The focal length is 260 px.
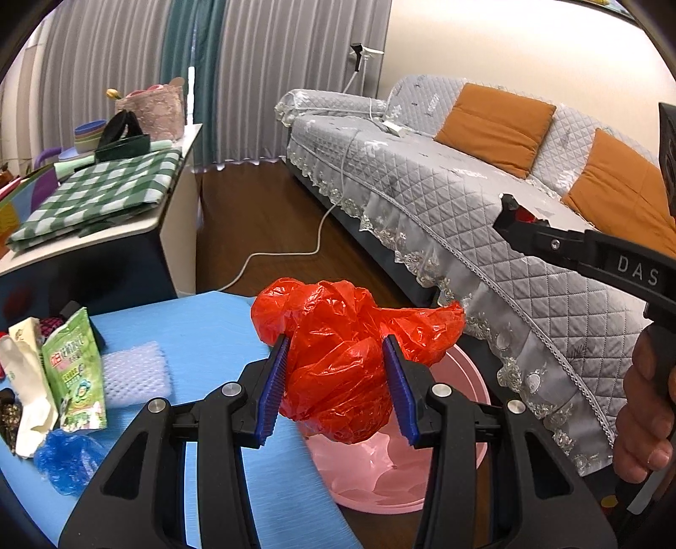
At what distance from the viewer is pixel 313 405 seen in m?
0.096

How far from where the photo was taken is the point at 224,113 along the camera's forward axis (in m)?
1.531

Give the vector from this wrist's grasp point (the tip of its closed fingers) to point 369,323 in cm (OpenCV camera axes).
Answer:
(1.4, -1.3, -1.5)

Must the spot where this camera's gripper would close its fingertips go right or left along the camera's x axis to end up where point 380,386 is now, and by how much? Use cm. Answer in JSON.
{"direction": "right", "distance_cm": 1.8}

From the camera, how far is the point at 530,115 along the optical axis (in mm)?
675

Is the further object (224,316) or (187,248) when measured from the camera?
(187,248)

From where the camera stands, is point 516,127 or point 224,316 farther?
point 516,127

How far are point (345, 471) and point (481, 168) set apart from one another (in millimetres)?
885

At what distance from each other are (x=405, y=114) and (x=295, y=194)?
87.0 centimetres

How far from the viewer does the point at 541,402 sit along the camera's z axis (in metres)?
0.328

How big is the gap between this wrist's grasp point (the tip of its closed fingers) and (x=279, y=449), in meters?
0.114

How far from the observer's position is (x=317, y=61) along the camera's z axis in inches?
60.58

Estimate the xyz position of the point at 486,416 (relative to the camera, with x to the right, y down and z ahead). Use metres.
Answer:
(0.046, 0.043, 0.062)

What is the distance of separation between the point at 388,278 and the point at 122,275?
0.761 m

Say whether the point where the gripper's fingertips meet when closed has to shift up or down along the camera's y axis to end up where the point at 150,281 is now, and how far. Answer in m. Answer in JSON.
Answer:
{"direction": "up", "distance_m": 0.029}

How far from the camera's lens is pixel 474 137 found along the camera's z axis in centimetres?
87.5

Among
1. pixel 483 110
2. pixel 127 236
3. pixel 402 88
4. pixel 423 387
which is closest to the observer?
pixel 423 387

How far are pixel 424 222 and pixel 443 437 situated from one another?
580 millimetres

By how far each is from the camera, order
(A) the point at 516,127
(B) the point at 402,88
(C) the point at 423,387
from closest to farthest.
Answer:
(C) the point at 423,387, (A) the point at 516,127, (B) the point at 402,88

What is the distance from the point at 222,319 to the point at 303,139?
118.4cm

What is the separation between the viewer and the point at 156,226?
21.3 centimetres

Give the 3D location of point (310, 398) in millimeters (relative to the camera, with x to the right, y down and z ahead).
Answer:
(-11, 48, 95)

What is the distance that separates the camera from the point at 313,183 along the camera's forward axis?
1144 mm

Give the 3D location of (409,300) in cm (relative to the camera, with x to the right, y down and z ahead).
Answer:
(21.9, 7.8, 77.9)

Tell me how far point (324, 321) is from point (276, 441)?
0.134 m

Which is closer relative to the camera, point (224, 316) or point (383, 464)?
point (224, 316)

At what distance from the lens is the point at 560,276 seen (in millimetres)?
306
